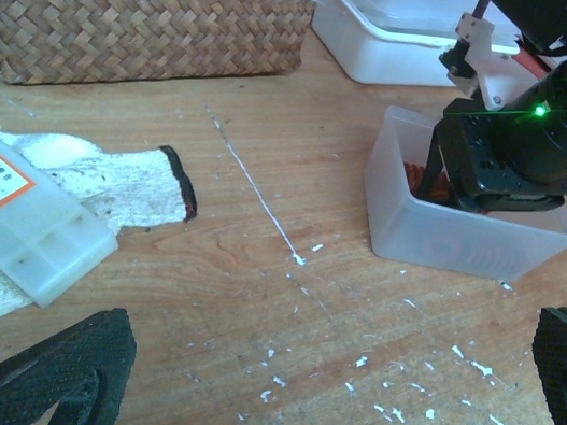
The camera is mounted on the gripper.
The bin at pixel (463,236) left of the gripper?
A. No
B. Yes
A
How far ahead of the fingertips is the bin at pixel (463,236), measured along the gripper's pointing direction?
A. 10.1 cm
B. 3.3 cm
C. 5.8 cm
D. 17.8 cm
D
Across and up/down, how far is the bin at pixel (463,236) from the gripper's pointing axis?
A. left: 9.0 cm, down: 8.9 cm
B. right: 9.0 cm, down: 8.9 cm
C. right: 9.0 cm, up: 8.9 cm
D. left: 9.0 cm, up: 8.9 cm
B
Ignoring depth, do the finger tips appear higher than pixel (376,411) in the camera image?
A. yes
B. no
A
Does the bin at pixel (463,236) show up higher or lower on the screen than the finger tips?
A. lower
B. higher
B
